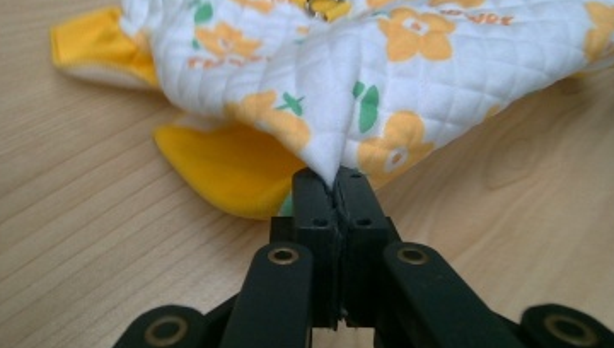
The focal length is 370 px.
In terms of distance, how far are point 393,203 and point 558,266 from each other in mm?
76

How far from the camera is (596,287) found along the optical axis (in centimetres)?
16.3

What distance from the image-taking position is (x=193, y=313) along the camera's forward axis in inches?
2.33

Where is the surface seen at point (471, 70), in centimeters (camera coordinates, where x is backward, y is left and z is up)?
(-10.3, -4.5, 2.8)

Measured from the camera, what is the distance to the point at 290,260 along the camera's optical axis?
70 mm

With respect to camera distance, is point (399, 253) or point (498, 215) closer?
point (399, 253)

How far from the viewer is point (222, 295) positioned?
133 mm

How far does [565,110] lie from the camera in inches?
8.58

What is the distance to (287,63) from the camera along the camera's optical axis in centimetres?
11.0

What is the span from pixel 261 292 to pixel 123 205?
105 mm

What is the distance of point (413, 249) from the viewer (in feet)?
0.239

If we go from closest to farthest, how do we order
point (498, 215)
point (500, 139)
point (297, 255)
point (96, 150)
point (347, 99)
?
1. point (297, 255)
2. point (347, 99)
3. point (96, 150)
4. point (498, 215)
5. point (500, 139)

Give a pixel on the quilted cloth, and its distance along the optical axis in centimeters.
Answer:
(353, 99), 9.8 centimeters

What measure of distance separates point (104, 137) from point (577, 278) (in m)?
0.213

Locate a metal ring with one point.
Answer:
[323, 4]

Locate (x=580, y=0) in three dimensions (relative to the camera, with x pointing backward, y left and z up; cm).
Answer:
(-12.8, -9.1, 5.8)

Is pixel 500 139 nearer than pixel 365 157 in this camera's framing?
No

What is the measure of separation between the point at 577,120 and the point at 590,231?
7.1 centimetres

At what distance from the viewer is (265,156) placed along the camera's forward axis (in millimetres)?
135
